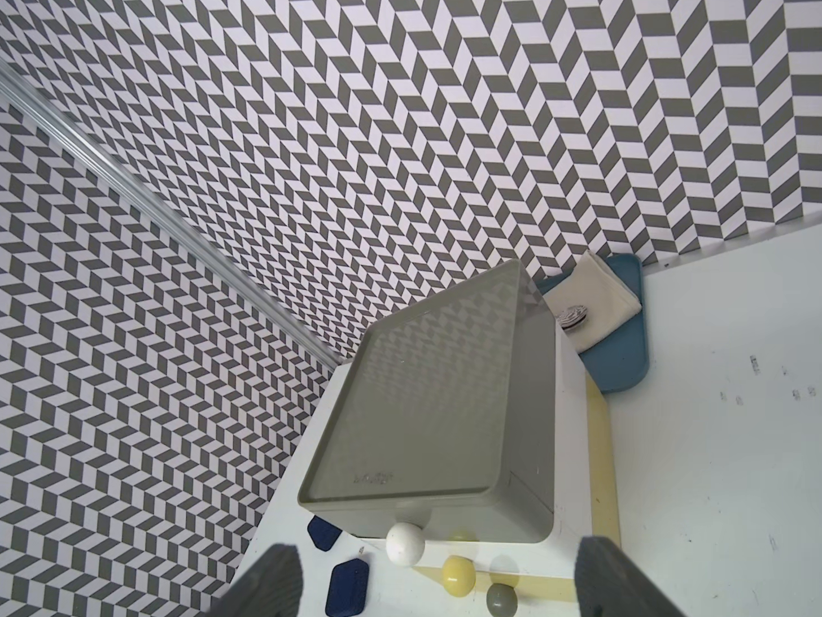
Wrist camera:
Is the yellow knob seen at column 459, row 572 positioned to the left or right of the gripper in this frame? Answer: Right
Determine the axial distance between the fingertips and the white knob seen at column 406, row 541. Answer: 11.2 cm
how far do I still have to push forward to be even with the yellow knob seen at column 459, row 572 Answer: 12.7 cm
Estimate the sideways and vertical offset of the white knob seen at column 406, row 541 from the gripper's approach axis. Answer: Left 0.6 cm, down 14.6 cm
